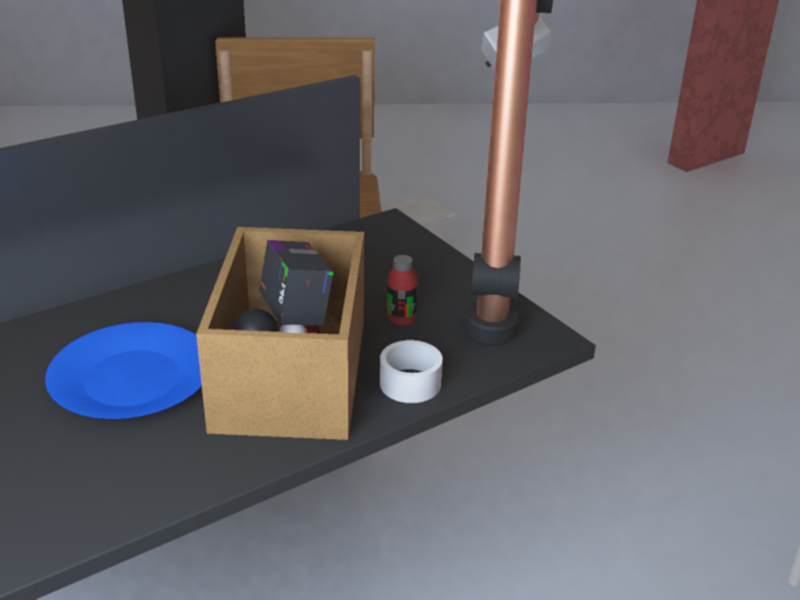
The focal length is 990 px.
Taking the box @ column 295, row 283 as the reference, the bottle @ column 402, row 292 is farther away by 0.2 meters.
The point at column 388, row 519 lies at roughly 2.3 meters from the camera.
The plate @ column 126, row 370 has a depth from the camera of 1.5 meters.
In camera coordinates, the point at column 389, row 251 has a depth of 1.8 meters.
